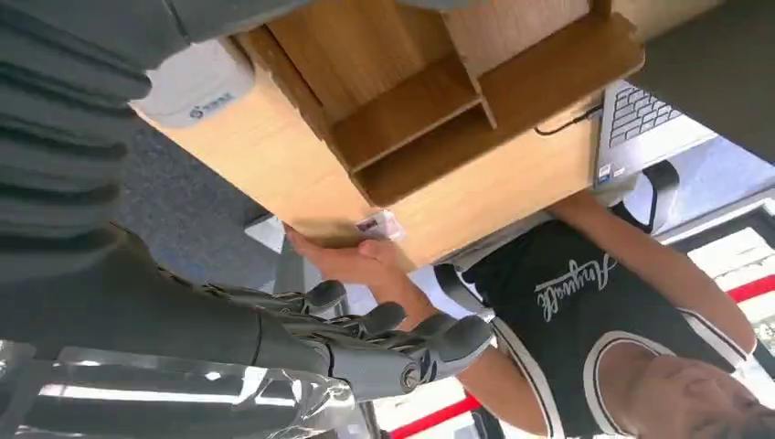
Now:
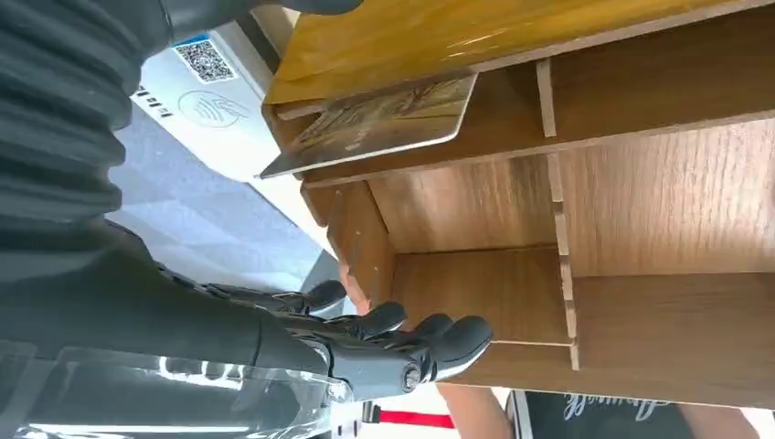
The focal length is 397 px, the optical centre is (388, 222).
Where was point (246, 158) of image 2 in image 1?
[180, 89]
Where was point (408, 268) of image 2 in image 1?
[349, 127]
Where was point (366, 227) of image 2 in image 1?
[302, 90]
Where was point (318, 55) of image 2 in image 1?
out of view
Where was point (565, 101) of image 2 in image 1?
out of view
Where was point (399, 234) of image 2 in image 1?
[331, 102]
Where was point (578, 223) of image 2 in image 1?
[454, 27]
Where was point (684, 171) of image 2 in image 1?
out of view
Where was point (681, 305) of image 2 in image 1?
[545, 57]
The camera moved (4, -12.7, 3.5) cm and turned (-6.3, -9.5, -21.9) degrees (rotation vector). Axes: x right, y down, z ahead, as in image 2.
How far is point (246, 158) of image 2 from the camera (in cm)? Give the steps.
Same point in image 1: (180, 89)
Lens distortion: small
Without the rotation = (180, 89) rotated by (6.3, 9.5, 21.9) degrees = (318, -8)
Shift in y = -8 - 158 = -166 px
Pixels from centre = -8 - 222 = -230 px
Depth = (focal length * move down - pixels from centre * move ahead) / shift = (397 * (-12.7) - (-230) * 3.5) / (-166) = (-5041.9 - (-805)) / (-166) = -4236.9 / (-166) = 25.5 cm
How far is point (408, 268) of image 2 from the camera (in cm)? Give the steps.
Same point in image 1: (349, 127)
Lens distortion: small
Without the rotation = (349, 127) rotated by (6.3, 9.5, 21.9) degrees = (462, 84)
Shift in y = 84 - 268 = -184 px
Pixels from centre = 84 - 222 = -138 px
Depth = (focal length * move down - pixels from centre * move ahead) / shift = (397 * (-12.7) - (-138) * 3.5) / (-184) = (-5041.9 - (-483)) / (-184) = -4558.9 / (-184) = 24.8 cm
